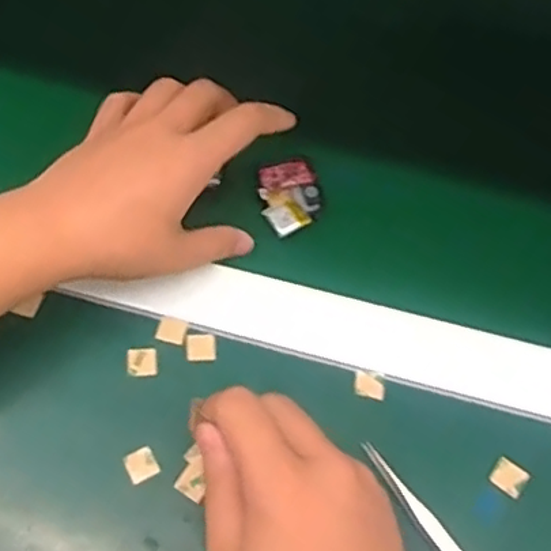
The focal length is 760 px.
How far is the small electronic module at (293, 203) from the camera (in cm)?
45.4
